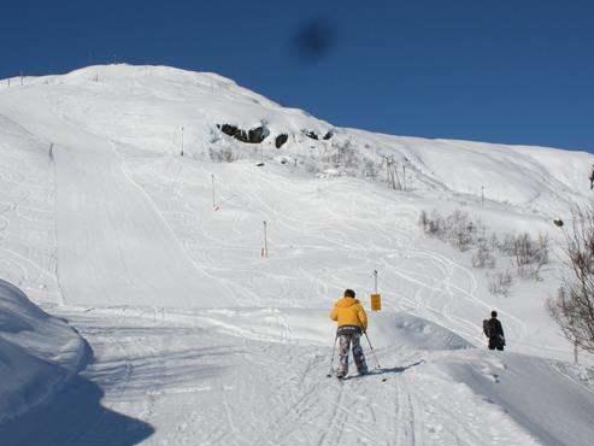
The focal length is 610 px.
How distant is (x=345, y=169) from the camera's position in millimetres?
62634

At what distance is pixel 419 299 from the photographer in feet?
93.0

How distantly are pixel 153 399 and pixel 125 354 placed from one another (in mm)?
3727

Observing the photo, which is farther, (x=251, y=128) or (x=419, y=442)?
(x=251, y=128)

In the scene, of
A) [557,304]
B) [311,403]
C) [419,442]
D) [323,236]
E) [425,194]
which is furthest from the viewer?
[425,194]

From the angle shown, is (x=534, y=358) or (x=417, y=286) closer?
(x=534, y=358)

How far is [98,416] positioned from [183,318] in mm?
12138

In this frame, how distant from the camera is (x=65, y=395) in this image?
873 cm

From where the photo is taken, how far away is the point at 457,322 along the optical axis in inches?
1020

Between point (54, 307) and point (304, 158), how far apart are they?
48260mm

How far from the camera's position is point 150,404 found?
28.6ft

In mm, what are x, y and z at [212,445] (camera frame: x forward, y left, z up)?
(6916, 964, -2531)

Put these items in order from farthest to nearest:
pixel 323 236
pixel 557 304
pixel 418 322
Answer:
pixel 323 236 > pixel 557 304 > pixel 418 322

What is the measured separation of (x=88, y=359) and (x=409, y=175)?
68.7 m

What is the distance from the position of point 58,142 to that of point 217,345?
2031 inches

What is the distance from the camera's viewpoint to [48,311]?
68.4ft

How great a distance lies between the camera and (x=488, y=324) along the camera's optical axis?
18.2 meters

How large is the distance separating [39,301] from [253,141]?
5355 centimetres

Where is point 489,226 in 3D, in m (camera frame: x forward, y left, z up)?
(40.49, -12.44, -0.20)

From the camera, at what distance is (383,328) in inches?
684

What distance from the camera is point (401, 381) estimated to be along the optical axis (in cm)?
1103

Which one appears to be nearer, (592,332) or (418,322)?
(592,332)

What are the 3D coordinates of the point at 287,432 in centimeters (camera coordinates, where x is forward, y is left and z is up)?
(754, 12, -257)
